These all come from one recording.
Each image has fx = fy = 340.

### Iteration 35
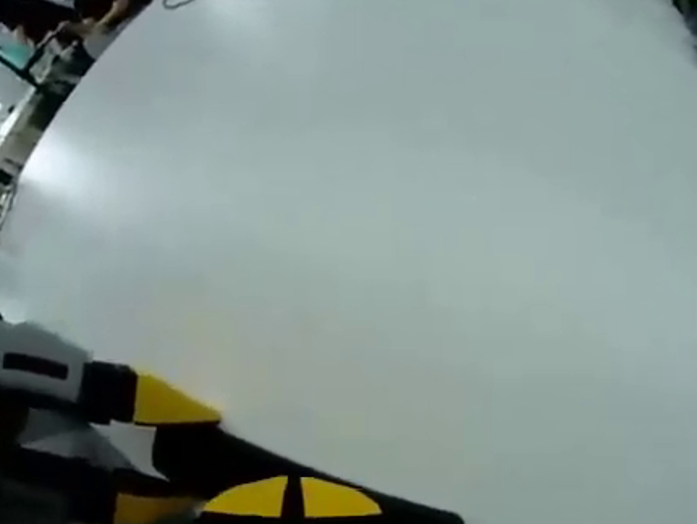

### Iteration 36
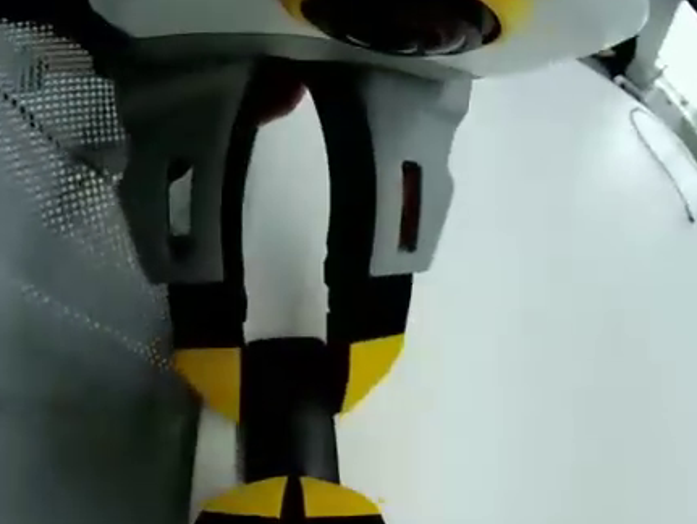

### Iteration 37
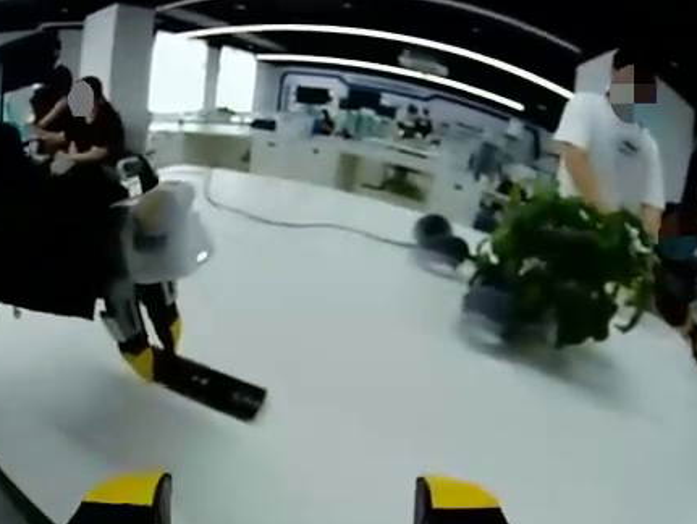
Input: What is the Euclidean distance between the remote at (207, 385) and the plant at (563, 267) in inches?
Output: 20.3
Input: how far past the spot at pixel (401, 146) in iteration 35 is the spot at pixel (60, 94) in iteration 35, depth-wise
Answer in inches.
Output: 41.7
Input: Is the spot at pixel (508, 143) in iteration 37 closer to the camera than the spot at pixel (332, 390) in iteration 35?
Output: No
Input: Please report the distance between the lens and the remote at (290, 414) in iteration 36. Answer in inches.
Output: 4.4
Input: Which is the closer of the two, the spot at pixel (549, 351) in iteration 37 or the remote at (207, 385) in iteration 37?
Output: remote at (207, 385) in iteration 37
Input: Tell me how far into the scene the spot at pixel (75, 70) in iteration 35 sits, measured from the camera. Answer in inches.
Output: 50.4
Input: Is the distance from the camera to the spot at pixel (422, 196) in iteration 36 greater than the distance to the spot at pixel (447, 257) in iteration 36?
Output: No
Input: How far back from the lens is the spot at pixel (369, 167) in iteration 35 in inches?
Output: 6.9
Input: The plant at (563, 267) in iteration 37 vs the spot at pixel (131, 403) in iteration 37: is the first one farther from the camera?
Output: Yes
